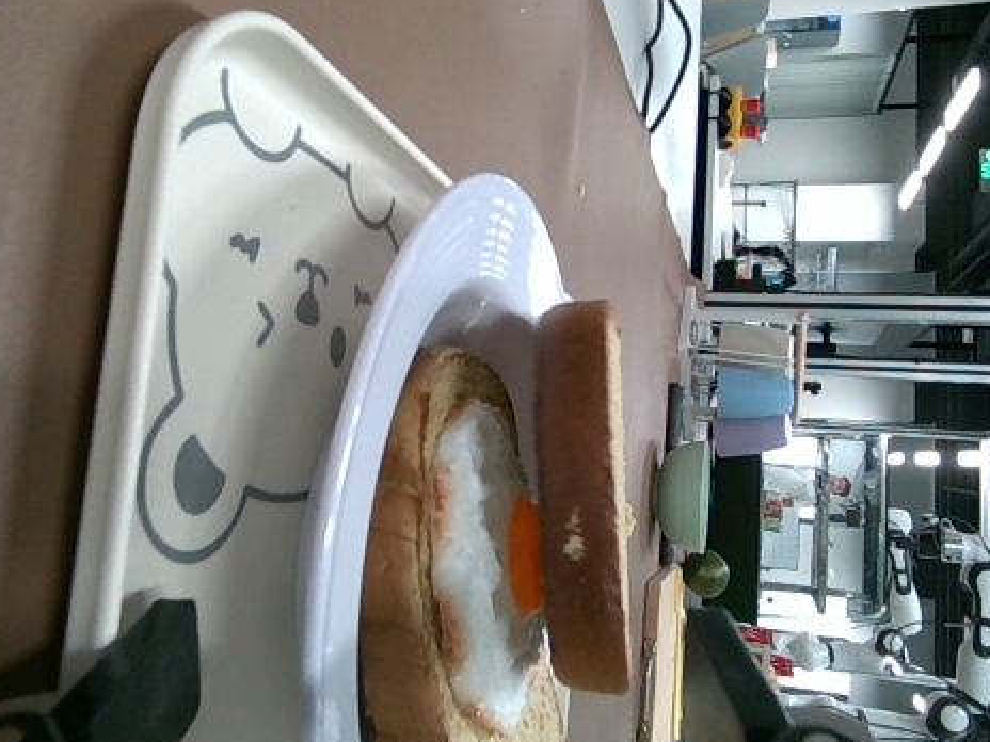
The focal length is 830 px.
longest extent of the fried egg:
8.0 cm
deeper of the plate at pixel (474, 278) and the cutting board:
The cutting board
